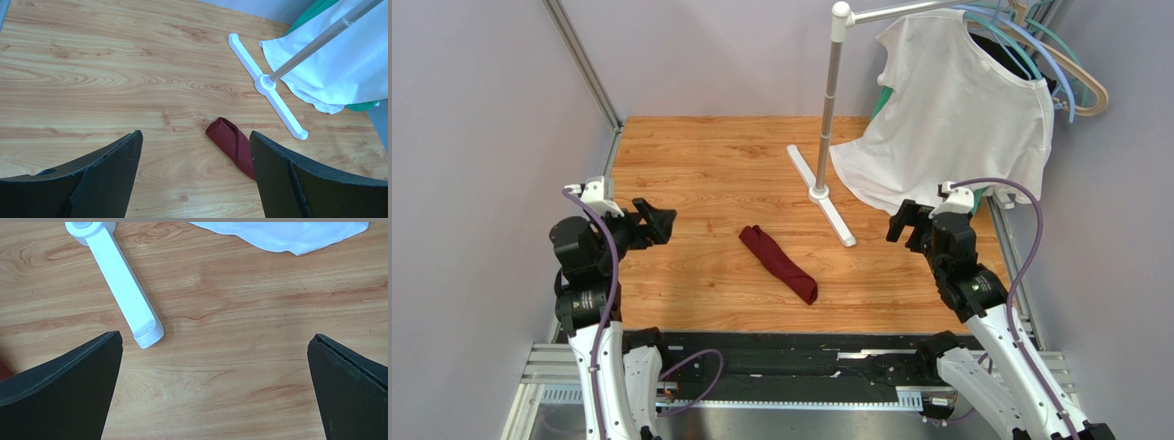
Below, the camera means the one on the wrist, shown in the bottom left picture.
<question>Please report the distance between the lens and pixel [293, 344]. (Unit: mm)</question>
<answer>327 millimetres.</answer>
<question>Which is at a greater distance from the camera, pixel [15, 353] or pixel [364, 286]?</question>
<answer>Pixel [15, 353].</answer>
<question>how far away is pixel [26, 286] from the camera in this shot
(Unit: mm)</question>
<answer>431 millimetres.</answer>
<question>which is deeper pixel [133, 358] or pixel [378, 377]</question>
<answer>Pixel [133, 358].</answer>
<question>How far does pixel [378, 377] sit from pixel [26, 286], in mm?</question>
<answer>442 millimetres.</answer>
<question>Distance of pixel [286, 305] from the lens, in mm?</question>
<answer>336 millimetres.</answer>
